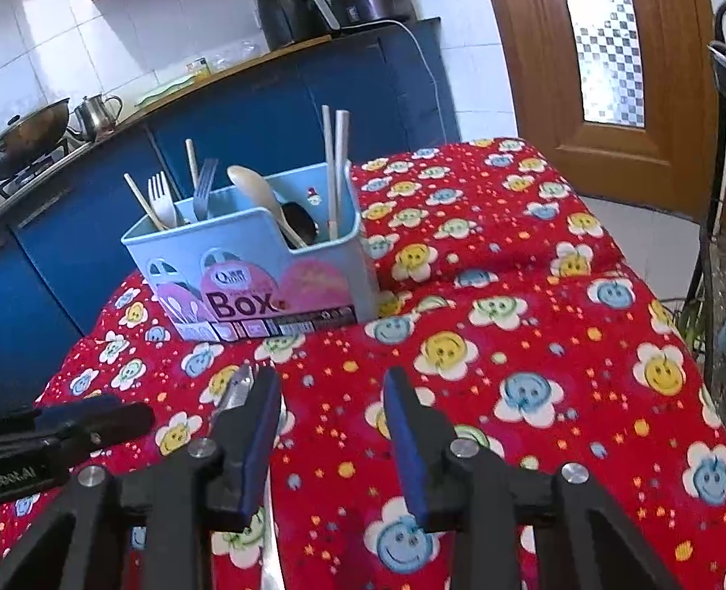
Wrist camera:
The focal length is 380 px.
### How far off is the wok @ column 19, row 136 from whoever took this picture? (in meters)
Roughly 0.55 meters.

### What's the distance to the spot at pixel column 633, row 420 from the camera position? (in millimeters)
Roughly 156 millimeters.

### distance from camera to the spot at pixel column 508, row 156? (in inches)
Roughly 17 inches.

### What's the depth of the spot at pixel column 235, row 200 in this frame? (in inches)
Roughly 12 inches.

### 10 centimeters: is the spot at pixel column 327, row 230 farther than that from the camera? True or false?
True.

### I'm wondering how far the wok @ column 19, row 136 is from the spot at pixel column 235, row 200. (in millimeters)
Roughly 797 millimeters.

